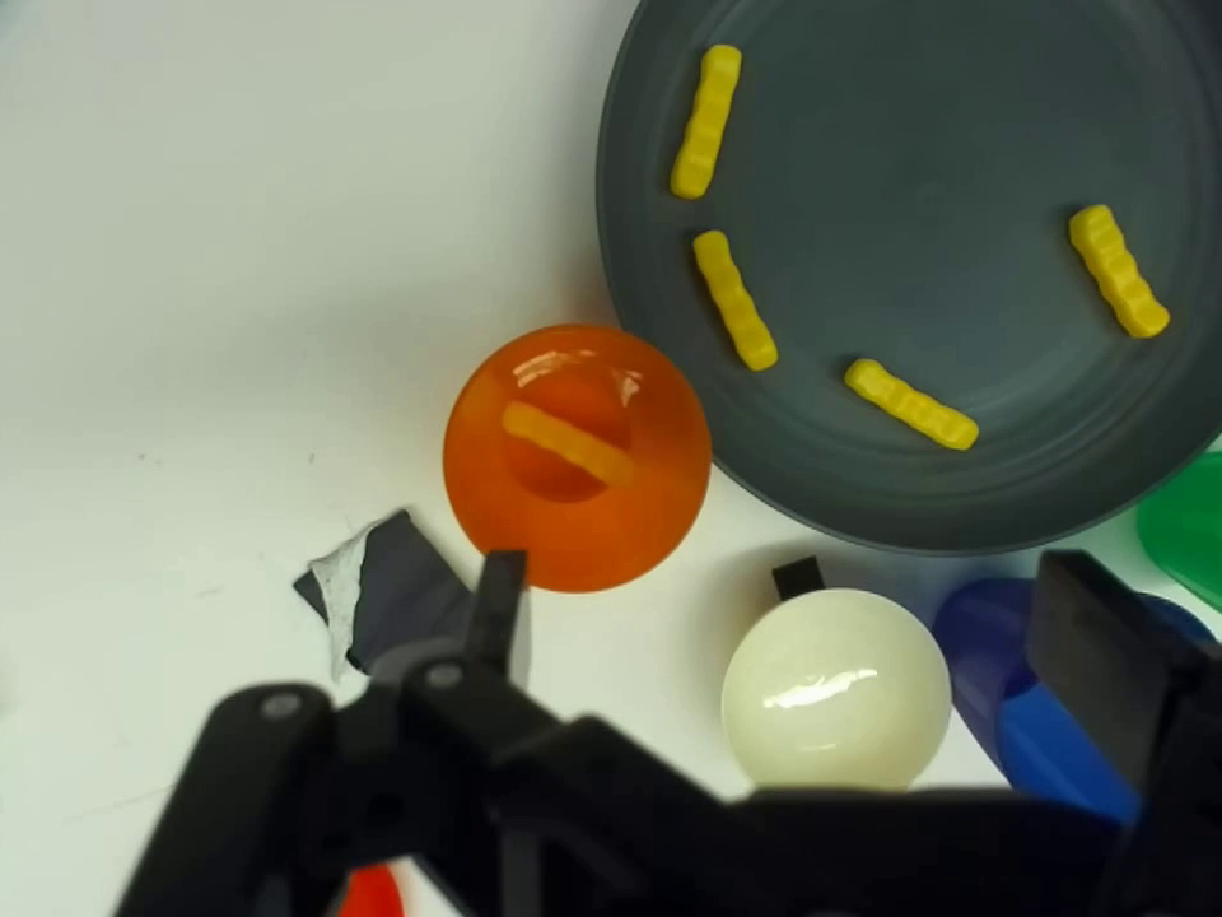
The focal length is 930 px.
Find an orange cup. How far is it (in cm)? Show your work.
Position in the image: (572, 504)
Endpoints: (467, 382), (687, 529)
Span in pixels = √((687 - 467)² + (529 - 382)²) = 265 px
Actual span ≈ 7.5 cm
Distance = focal length · actual span / span in pixels = 930 · 7.5 / 265 = 26.3 cm
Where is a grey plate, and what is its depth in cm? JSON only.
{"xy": [945, 119], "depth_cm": 34.2}
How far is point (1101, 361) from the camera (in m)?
0.354
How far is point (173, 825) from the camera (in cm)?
9.0
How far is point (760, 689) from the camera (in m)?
0.345
